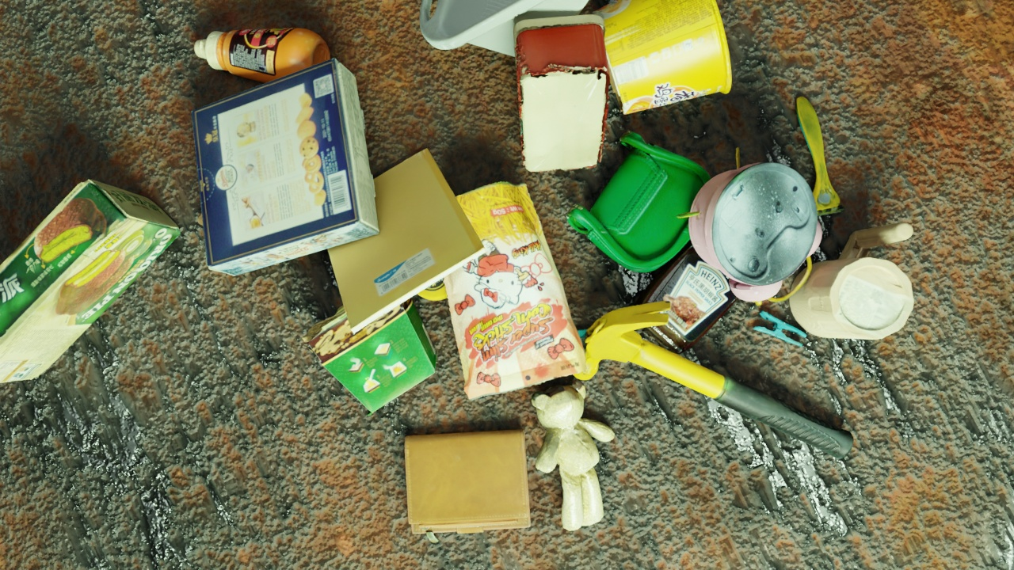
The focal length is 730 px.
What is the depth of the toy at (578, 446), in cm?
76.9
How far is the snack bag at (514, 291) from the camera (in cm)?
75.2
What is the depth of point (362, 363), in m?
0.707
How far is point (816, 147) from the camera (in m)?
0.766
